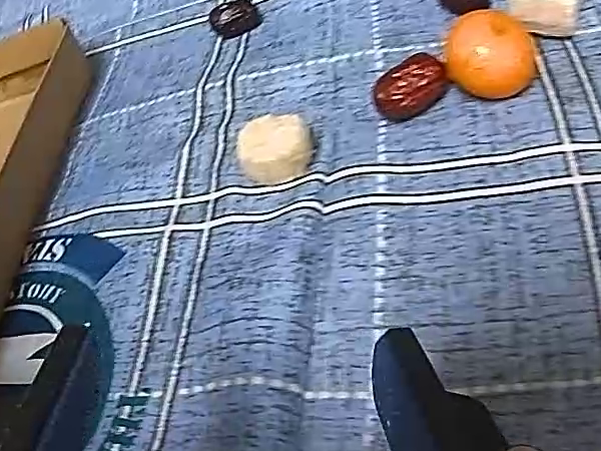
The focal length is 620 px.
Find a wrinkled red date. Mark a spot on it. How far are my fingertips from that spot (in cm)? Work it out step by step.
Where the fingertips would meet: pixel (237, 347), depth ≈ 12.9 cm
Wrinkled red date: pixel (418, 81), depth ≈ 22.4 cm
Forward = object depth − fingertip depth = 22.4 − 12.9 = 9.5 cm
Right of the fingertips ≈ 6.9 cm
Down from the fingertips ≈ -7.3 cm
Straight-line distance = √(forward² + right² + down²) = √(9.5² + 6.9² + (-7.3)²) = 13.8 cm
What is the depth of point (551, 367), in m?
0.147
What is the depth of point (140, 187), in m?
0.264
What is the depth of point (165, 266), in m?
0.229
